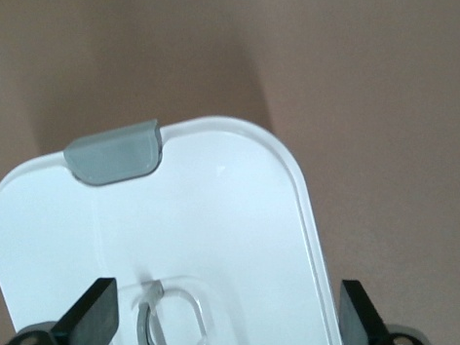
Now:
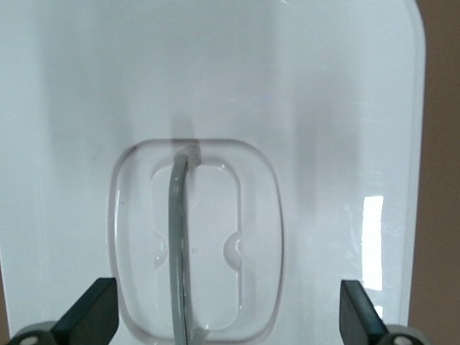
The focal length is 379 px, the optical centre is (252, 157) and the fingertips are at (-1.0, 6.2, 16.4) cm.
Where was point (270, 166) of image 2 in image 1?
[213, 288]
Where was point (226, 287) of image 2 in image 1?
out of view
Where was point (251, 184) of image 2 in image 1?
[205, 301]
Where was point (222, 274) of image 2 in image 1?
out of view
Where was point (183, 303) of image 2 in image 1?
out of view
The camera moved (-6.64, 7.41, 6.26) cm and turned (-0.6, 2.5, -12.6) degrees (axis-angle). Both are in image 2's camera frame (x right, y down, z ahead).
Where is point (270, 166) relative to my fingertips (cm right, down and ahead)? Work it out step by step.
In image 1: (213, 288)
Lens distortion: small
With the camera's turn undone = (213, 288) rotated by (0.6, -2.5, 12.6) degrees = (169, 271)
Disparity in y = 271 - 166 = 105 px
Pixels from centre = 271 - 157 = 114 px
Depth = (focal length * move down - pixels from centre * move ahead) / disparity = (379 * 7.41 - 114 * 6.26) / 105 = (2808.39 - 713.64) / 105 = 2094.75 / 105 = 19.9 cm
Right of the camera = (x - centre x) * depth / focal length = (270 - 252) * 19.9 / 379 = 0.9 cm
Down from the camera = (y - centre y) * depth / focal length = (166 - 157) * 19.9 / 379 = 0.5 cm
Offset = (right, down, depth) - fingertips = (0.9, 0.5, 19.9) - (-1.0, 6.2, 16.4) = (1.9, -5.7, 3.5) cm
Between the fingers? no
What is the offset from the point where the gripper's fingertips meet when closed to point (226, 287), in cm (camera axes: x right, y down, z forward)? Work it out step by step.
In image 1: out of view, so can't triangulate
Depth ≈ 21.4 cm
Right of the camera = (x - centre x) * depth / focal length = (226 - 252) * 21.4 / 379 = -1.5 cm
Down from the camera = (y - centre y) * depth / focal length = (287 - 157) * 21.4 / 379 = 7.3 cm
Offset = (right, down, depth) - fingertips = (-1.5, 7.3, 21.4) - (-1.0, 6.2, 16.4) = (-0.5, 1.1, 5.0) cm
Between the fingers? no
